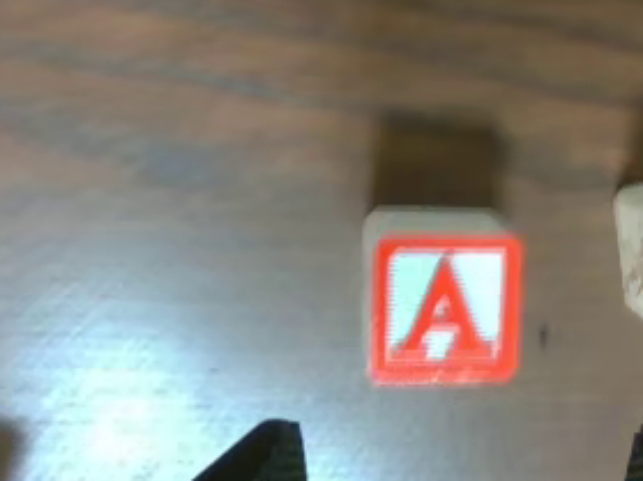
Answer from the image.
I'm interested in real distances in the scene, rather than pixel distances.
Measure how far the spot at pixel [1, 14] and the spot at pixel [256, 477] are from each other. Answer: About 12.6 cm.
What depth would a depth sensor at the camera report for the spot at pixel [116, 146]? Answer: Roughly 17.2 cm from the viewpoint.
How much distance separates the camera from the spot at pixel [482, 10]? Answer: Estimated at 16.5 cm.
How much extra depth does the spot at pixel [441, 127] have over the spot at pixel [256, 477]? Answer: Something like 8.9 cm.
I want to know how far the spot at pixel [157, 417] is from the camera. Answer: The spot at pixel [157, 417] sits about 18.4 cm away.
